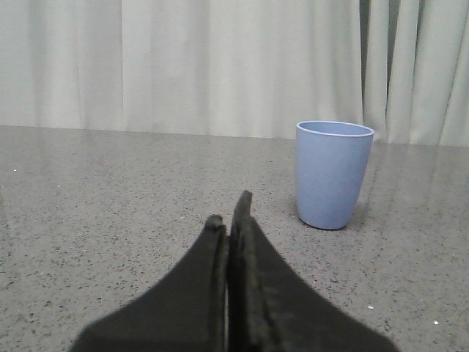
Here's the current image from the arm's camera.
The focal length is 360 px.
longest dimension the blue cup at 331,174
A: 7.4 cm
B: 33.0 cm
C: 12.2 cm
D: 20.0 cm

C

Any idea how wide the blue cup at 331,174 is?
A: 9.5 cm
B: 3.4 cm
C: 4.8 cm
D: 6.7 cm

D

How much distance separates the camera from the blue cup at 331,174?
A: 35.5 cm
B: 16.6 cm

A

